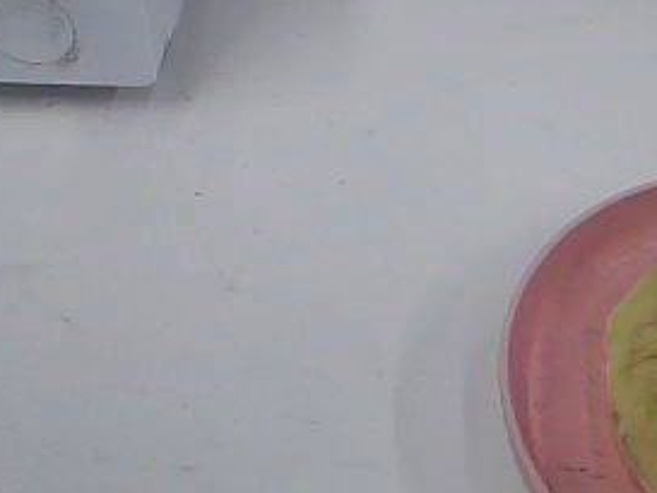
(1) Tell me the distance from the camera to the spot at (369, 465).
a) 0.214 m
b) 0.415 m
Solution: b
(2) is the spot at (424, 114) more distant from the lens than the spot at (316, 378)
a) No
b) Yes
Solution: b
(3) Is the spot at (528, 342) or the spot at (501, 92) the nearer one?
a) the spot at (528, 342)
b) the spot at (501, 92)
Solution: a
